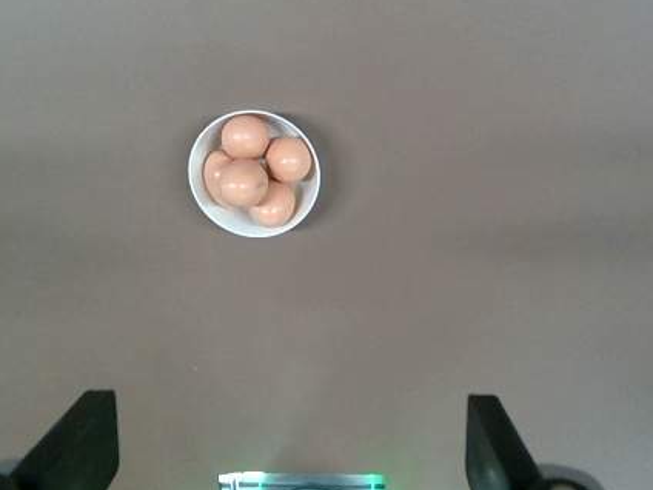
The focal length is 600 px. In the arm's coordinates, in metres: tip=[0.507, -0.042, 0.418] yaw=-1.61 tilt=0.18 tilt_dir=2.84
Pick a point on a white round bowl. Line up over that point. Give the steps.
White round bowl: at (234, 219)
Where the gripper would land: (340, 126)
Gap right in the image ≈ -0.099 m
Gap up in the image ≈ -0.081 m
Image right, in the arm's axes = (cos(yaw), sin(yaw)) = (cos(-1.61), sin(-1.61)) = (-0.039, -0.999)
Image up, in the arm's axes = (-sin(yaw), cos(yaw)) = (0.999, -0.039)
Move = gap right · image right + gap up · image up = -0.099 · (-0.039, -0.999) + (-0.081) · (0.999, -0.039) = (-0.077, 0.102) m
New position = tip + move = (0.507, -0.042) + (-0.077, 0.102) = (0.430, 0.060) m
Distance to move = √((-0.077)² + 0.102²) = 0.128 m
Lined up before moving (within 0.02 m)? 0.128 ≥ 0.02, so no
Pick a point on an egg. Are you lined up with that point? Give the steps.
Egg: at (276, 207)
Where the gripper would land: (340, 126)
Gap right in the image ≈ -0.057 m
Gap up in the image ≈ -0.063 m
Image right, in the arm's axes = (cos(yaw), sin(yaw)) = (cos(-1.61), sin(-1.61)) = (-0.039, -0.999)
Image up, in the arm's axes = (-sin(yaw), cos(yaw)) = (0.999, -0.039)
Move = gap right · image right + gap up · image up = -0.057 · (-0.039, -0.999) + (-0.063) · (0.999, -0.039) = (-0.061, 0.059) m
New position = tip + move = (0.507, -0.042) + (-0.061, 0.059) = (0.446, 0.017) m
Distance to move = √((-0.061)² + 0.059²) = 0.085 m
Lined up (within 0.02 m)? 0.085 ≥ 0.02, so no
